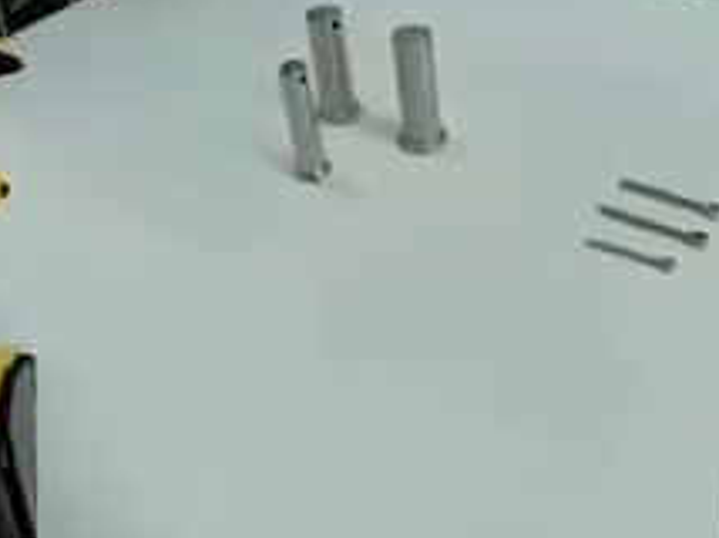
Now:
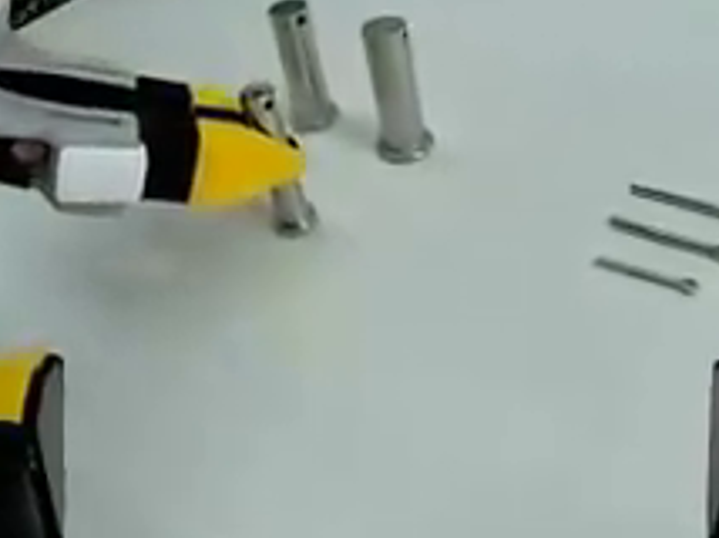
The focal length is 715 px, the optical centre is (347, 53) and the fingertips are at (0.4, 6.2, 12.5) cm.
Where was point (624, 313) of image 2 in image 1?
[609, 288]
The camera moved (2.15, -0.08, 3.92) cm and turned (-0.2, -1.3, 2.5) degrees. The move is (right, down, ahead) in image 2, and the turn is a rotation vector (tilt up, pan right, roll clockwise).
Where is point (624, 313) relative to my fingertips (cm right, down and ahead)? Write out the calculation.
Match in image 1: (609, 288)
Lens distortion: too large to triangulate
Estimated depth ≈ 21.7 cm
Right of the camera ≈ 9.3 cm
Down from the camera ≈ 8.8 cm
Offset = (right, down, depth) - fingertips = (9.3, 8.8, 21.7) - (0.4, 6.2, 12.5) = (8.9, 2.6, 9.2) cm
Would closing now pinch that exact spot? no
